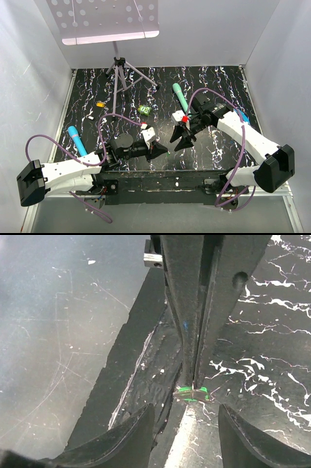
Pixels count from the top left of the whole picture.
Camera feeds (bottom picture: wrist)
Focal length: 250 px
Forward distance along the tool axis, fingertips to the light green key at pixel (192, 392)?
2.4 cm

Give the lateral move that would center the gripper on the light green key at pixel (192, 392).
right by 0.5 cm

